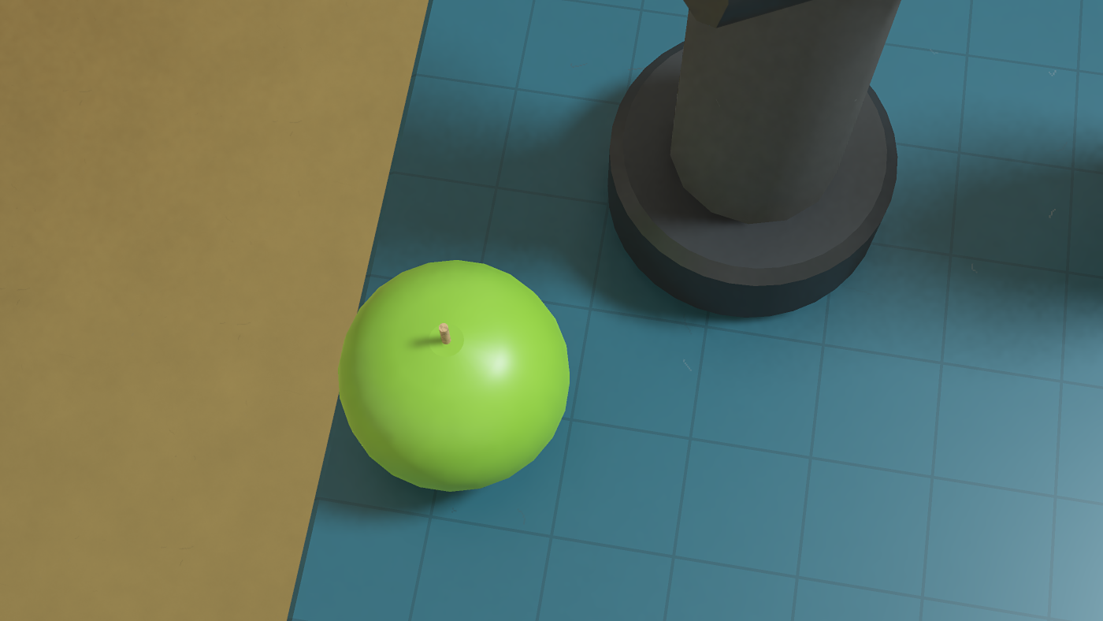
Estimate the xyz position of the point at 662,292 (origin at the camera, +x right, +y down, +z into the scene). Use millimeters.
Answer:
(36, -6, 485)

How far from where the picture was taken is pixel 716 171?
43.1 cm

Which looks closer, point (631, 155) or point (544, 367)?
point (544, 367)

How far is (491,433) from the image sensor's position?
415 mm

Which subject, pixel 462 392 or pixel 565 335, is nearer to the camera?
pixel 462 392

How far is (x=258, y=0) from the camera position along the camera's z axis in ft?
4.53

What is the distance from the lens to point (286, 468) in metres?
1.22

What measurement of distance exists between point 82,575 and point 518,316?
87.9 centimetres

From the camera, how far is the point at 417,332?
415 mm

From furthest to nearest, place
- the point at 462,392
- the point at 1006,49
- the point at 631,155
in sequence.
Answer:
the point at 1006,49 > the point at 631,155 > the point at 462,392

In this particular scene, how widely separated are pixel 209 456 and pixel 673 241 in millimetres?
848

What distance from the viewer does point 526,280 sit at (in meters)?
0.49

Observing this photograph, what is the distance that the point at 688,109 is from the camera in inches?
16.56

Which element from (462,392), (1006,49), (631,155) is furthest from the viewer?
(1006,49)

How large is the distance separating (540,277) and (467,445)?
8.9 cm

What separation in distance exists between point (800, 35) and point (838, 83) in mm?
31

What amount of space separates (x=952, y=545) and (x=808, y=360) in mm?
71

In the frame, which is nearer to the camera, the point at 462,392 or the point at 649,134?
the point at 462,392

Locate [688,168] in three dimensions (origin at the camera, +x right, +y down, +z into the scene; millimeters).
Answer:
(41, -42, 445)

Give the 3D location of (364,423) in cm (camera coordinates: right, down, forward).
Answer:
(-5.2, 3.2, 42.3)

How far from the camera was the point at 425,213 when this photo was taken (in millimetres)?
495

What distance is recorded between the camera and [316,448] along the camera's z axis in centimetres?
123.0

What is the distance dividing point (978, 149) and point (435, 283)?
19.6 cm
